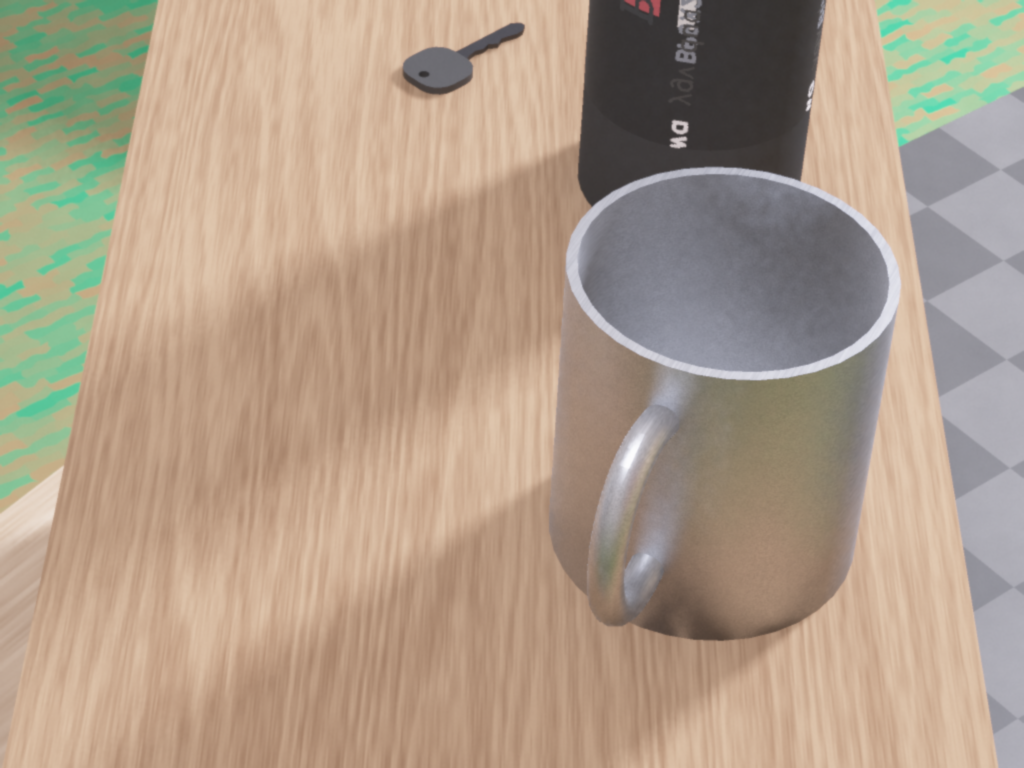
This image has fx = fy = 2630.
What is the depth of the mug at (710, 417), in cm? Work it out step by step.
Physical size ≈ 13.2 cm
Edges: (677, 636), (749, 170)
Size in pixels = √((749 − 677)² + (636 − 170)²) = 472 px
Distance from the camera = focal length × physical size ÷ size in pixels = 2630 × 13.2 ÷ 472 = 73.6 cm
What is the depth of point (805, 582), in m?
0.733
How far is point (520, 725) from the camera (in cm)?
71.1
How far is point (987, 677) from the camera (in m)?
1.103
